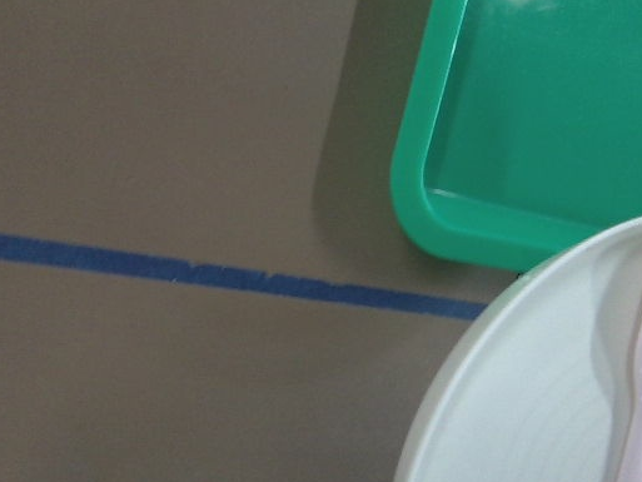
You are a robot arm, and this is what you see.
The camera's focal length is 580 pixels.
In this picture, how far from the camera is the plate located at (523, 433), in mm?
164 mm
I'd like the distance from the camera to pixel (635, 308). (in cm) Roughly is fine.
17 cm
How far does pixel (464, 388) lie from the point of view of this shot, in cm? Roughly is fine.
16 cm
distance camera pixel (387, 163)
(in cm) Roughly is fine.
26 cm
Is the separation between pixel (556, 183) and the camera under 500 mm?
yes
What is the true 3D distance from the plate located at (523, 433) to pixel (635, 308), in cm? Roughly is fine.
5 cm
